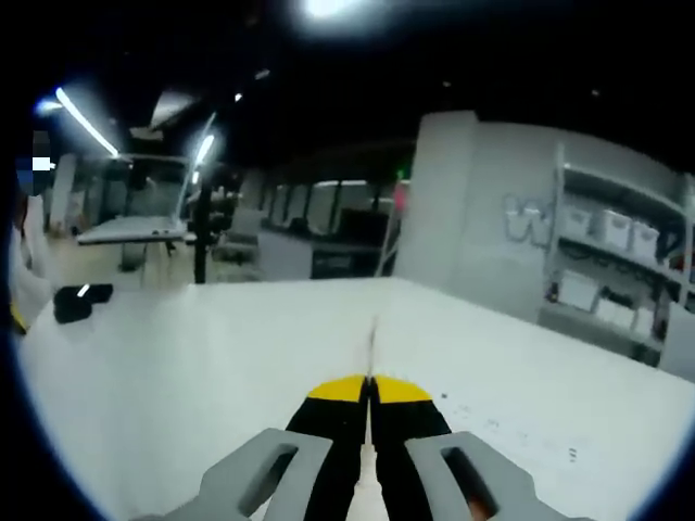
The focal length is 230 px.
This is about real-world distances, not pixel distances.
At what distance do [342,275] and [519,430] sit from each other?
2.18 m

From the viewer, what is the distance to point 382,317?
19.78 inches

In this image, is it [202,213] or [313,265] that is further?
[313,265]

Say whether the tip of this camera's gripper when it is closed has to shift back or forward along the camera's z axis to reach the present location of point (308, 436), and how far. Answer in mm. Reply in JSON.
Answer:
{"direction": "back", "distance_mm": 75}

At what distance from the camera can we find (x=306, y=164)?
12.093 feet

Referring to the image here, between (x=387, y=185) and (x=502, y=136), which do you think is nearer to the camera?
(x=502, y=136)

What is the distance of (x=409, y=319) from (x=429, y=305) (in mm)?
163

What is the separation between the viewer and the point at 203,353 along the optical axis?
0.23 meters

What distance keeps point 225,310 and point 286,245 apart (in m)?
1.91

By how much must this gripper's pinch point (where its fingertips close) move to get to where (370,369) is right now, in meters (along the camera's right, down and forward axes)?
(-0.001, 0.079, 0.160)

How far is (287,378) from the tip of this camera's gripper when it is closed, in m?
0.17

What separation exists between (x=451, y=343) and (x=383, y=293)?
315 millimetres

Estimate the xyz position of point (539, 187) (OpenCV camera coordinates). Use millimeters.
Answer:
(1865, -872, 1790)

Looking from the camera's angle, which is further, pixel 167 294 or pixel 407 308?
pixel 407 308

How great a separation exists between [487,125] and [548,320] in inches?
88.47

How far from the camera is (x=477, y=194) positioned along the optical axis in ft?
7.29

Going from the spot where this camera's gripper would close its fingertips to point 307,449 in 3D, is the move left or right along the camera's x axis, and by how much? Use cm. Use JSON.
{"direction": "left", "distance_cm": 2.6}

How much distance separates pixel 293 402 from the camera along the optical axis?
0.20 metres

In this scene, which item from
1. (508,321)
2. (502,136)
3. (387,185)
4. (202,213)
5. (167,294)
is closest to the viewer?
(167,294)

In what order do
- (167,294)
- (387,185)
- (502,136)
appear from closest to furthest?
(167,294) → (502,136) → (387,185)

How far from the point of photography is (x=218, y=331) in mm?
291

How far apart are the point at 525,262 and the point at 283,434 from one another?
1.16 m

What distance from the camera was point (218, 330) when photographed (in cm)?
29.5

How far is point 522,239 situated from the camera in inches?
76.89

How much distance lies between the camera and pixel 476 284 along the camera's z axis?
1014mm

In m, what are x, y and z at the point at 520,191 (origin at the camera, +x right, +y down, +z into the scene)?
(1.681, -0.831, 1.929)

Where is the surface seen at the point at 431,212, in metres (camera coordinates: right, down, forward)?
(0.754, -0.629, 2.394)
